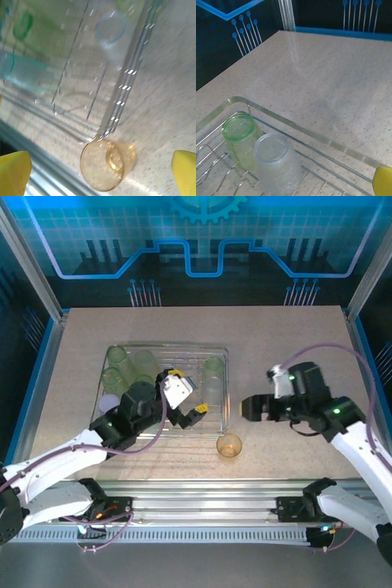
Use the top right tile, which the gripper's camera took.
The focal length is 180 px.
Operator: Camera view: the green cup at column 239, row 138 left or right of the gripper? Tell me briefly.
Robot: The green cup at column 239, row 138? left.
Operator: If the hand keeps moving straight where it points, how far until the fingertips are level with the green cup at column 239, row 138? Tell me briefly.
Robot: 15.6 cm.
